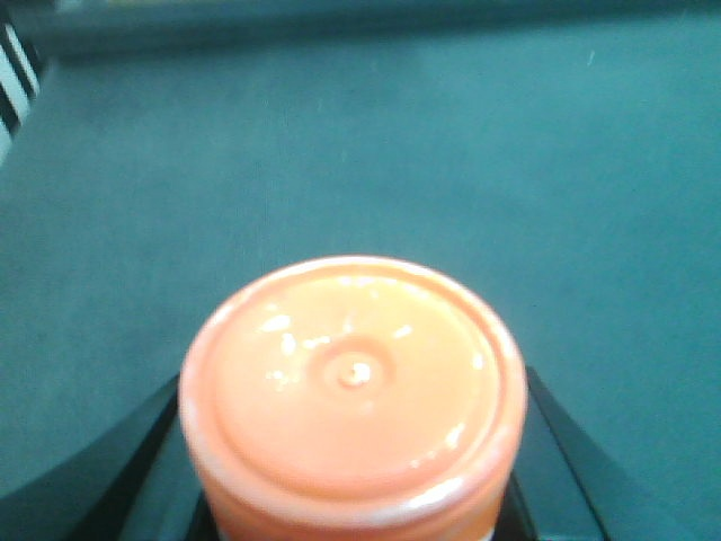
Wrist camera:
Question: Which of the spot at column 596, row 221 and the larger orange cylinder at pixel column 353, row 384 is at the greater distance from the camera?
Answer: the spot at column 596, row 221

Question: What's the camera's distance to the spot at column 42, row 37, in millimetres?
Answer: around 810 millimetres

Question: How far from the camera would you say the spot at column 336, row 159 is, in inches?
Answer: around 27 inches

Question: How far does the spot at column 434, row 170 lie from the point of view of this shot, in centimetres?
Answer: around 66 centimetres

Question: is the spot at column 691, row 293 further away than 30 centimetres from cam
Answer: yes

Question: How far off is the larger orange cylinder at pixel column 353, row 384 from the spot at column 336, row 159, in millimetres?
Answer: around 610 millimetres

